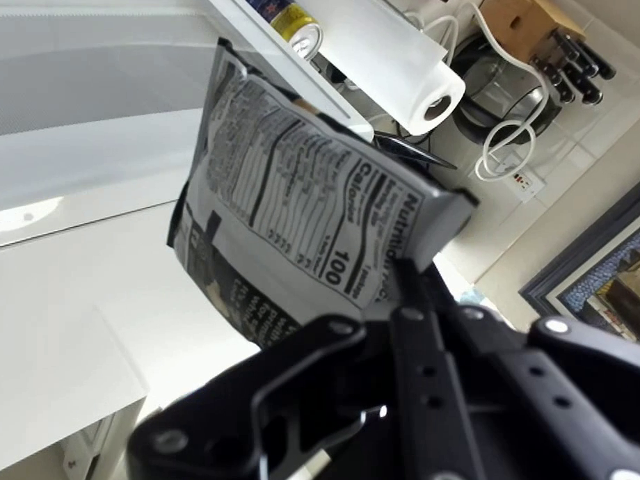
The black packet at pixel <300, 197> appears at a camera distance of 178mm.
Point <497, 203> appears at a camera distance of 1290mm.
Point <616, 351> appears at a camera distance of 110mm.
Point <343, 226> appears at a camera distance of 170mm.
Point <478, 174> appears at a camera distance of 1165mm.
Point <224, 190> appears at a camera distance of 198mm.
